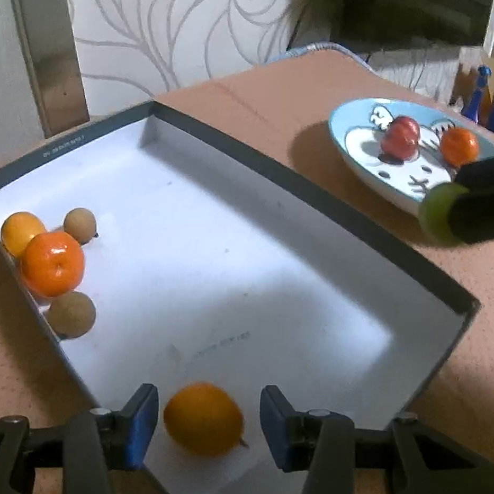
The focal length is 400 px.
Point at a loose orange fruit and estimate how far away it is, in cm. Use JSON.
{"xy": [204, 420], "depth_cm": 14.9}
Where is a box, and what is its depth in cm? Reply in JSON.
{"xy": [236, 246], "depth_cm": 25.5}
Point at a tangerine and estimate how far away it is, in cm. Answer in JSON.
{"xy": [52, 265], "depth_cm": 21.0}
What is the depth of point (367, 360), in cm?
19.9
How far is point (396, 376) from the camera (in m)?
0.192
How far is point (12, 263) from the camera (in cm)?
21.7
